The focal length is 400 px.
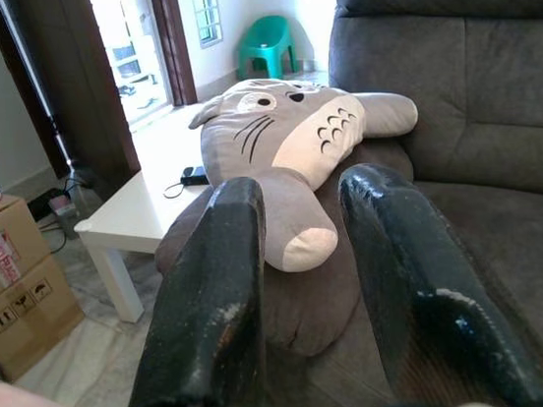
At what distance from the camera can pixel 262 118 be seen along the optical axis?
0.559m

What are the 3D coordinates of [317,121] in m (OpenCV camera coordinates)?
(0.068, -0.124, 0.591)

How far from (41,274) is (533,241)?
1.096m

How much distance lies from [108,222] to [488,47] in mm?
898

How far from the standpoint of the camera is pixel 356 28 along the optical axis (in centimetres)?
85.3

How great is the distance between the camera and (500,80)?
74.3cm

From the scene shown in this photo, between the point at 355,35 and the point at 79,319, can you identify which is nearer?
the point at 355,35

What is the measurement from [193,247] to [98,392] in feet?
3.540

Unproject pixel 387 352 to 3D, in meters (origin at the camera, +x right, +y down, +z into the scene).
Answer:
(0.023, 0.030, 0.081)

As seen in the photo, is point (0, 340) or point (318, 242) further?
point (0, 340)

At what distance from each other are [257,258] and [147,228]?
35.47 inches

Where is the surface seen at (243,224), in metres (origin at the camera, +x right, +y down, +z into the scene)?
(-0.005, 0.004, 0.070)

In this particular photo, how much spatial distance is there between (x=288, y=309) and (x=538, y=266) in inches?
14.72

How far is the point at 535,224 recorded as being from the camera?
664 mm

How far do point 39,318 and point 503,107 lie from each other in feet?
3.905

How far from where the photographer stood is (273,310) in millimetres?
469

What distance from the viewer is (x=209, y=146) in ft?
1.817

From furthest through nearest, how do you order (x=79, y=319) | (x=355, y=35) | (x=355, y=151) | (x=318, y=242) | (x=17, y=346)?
(x=79, y=319) → (x=17, y=346) → (x=355, y=35) → (x=355, y=151) → (x=318, y=242)

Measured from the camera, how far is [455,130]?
789 mm

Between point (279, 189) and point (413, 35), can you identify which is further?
point (413, 35)

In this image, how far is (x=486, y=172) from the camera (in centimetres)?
78.9

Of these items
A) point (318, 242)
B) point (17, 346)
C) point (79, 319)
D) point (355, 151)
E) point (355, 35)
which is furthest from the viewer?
point (79, 319)

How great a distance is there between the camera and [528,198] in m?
0.755
